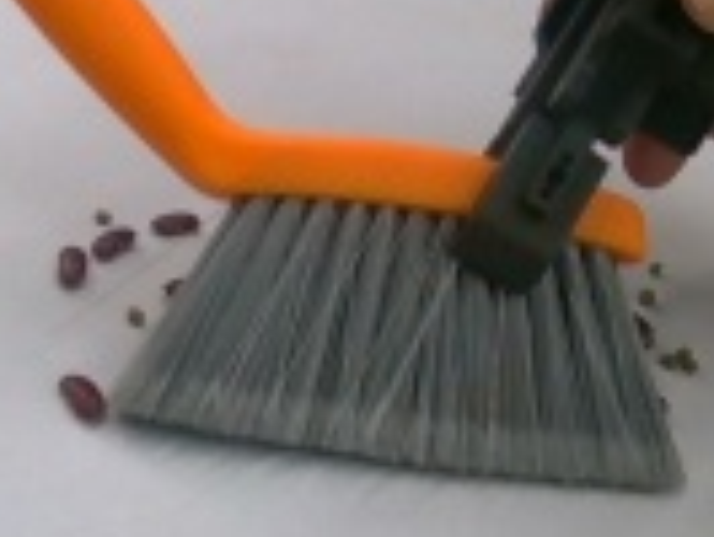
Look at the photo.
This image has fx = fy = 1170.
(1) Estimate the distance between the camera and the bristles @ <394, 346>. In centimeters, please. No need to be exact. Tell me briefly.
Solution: 29 cm or so.
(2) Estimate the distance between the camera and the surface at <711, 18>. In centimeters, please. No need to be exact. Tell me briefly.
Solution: 28 cm or so.
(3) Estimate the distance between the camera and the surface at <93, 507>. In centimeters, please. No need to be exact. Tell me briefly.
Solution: 26 cm or so.
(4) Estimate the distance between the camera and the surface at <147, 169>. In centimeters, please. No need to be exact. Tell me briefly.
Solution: 40 cm or so.
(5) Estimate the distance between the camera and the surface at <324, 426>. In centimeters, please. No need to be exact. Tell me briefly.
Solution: 29 cm or so.
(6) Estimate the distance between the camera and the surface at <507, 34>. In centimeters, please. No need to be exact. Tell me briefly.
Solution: 58 cm or so.
